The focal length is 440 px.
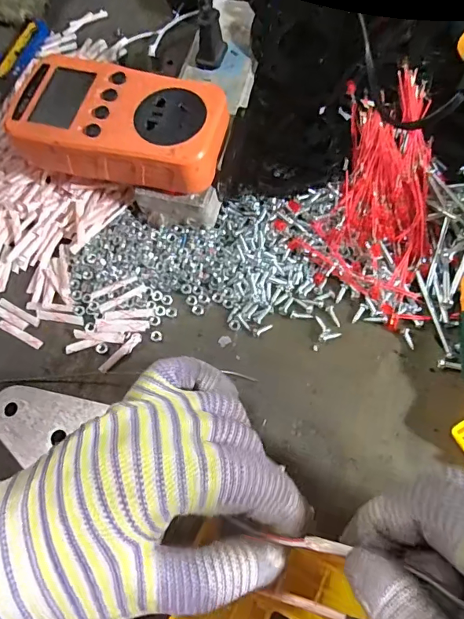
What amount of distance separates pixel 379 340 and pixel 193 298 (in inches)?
4.73

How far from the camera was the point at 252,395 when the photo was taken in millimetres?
264

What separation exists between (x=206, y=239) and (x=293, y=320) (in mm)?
78

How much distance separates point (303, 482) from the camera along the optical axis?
24.6 centimetres

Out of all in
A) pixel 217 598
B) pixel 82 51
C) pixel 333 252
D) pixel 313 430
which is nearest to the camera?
pixel 217 598

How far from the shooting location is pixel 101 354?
275 mm

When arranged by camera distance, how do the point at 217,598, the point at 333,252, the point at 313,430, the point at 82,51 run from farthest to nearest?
1. the point at 82,51
2. the point at 333,252
3. the point at 313,430
4. the point at 217,598

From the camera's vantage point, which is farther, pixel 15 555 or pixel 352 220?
pixel 352 220

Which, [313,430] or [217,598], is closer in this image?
[217,598]

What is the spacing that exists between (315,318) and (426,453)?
3.90 inches

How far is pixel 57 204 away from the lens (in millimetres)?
301

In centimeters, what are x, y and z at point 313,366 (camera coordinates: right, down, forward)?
(5.0, 3.5, 26.8)

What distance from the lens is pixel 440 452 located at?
245mm

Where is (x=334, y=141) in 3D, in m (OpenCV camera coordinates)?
(0.069, -0.113, 0.294)

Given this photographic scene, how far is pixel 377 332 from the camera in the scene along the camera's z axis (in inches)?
10.78

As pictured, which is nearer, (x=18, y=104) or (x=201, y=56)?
(x=18, y=104)

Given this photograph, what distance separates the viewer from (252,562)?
16.9cm

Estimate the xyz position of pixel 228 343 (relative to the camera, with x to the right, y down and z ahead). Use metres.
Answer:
(-0.002, 0.021, 0.275)

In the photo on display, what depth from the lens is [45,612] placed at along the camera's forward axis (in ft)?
0.518

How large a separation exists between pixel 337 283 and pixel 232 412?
123 millimetres

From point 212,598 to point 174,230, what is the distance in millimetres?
209

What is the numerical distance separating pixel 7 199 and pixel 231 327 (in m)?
0.181

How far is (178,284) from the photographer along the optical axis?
0.285 meters
